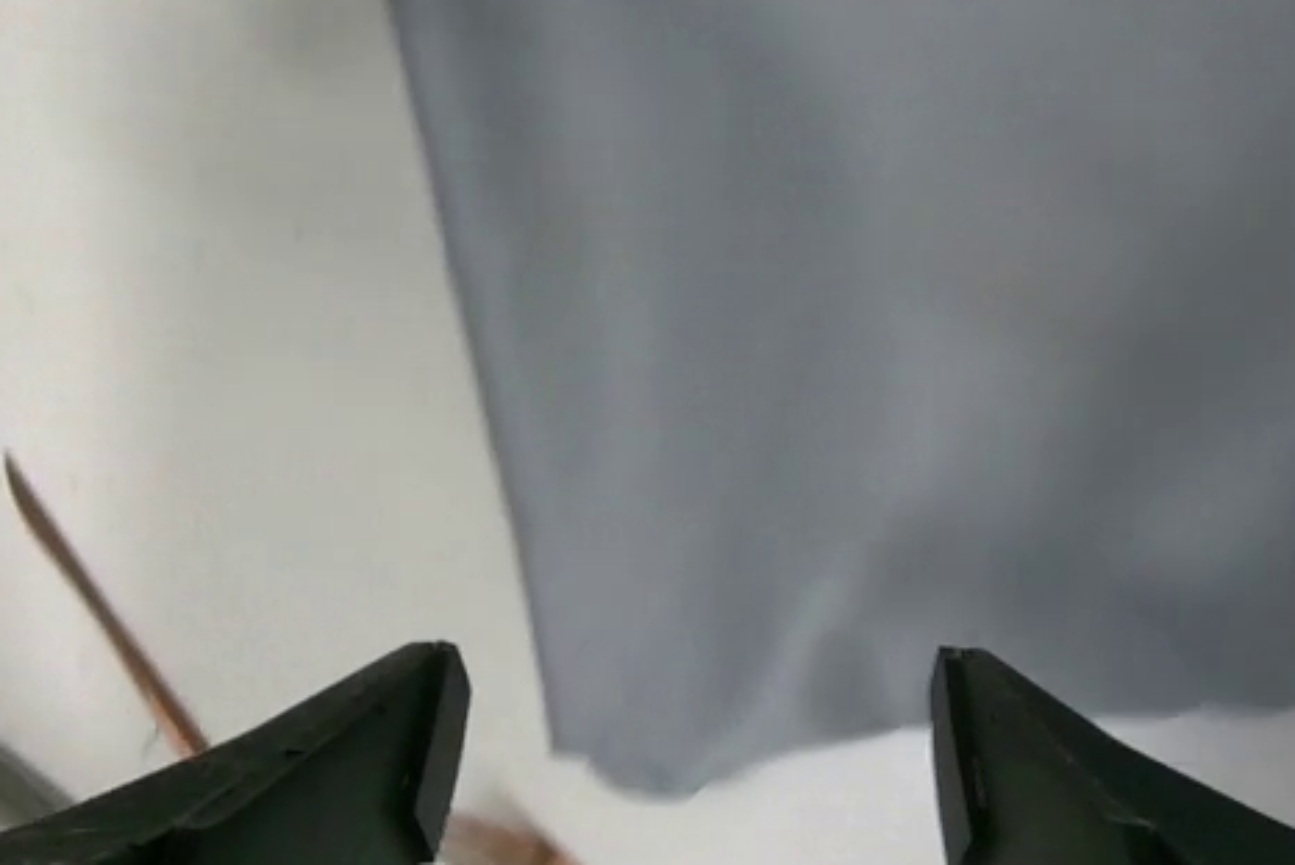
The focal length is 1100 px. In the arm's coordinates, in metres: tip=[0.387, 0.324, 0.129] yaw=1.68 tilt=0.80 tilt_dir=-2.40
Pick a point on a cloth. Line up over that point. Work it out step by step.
Cloth: at (1065, 273)
Spot straight below the gripper: (961, 517)
Offset right in the picture ≈ 0.019 m
Offset up in the picture ≈ 0.051 m
Picture right, in the arm's axes = (cos(yaw), sin(yaw)) = (cos(1.68), sin(1.68)) = (-0.109, 0.994)
Picture up, in the arm's axes = (-sin(yaw), cos(yaw)) = (-0.994, -0.109)
Move = offset right × picture right + offset up × picture up = 0.019 × (-0.109, 0.994) + 0.051 × (-0.994, -0.109) = (-0.053, 0.013) m
New position = tip + move = (0.387, 0.324) + (-0.053, 0.013) = (0.334, 0.337) m
Distance to move = √((-0.053)² + 0.013²) = 0.055 m
Lined up already (within 0.02 m)? 0.055 ≥ 0.02, so no
